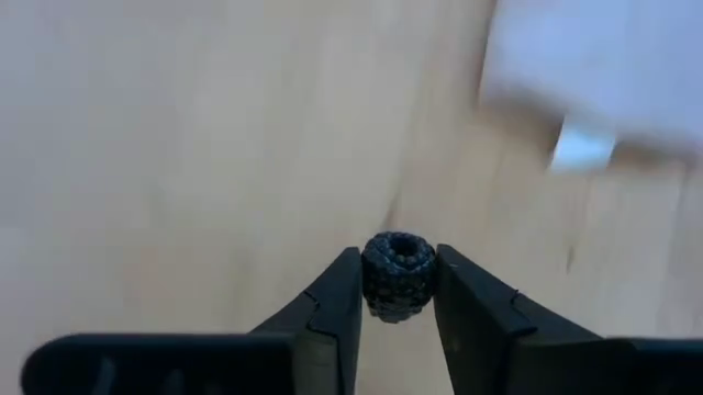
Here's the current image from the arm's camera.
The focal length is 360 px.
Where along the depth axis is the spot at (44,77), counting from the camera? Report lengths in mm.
approx. 146 mm

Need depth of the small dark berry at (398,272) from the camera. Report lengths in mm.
approx. 97 mm

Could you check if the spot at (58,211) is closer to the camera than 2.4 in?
no

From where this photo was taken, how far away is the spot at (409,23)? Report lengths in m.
approx. 0.169 m

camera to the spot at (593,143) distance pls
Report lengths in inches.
approx. 6.6 in

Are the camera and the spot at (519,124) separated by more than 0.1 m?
yes

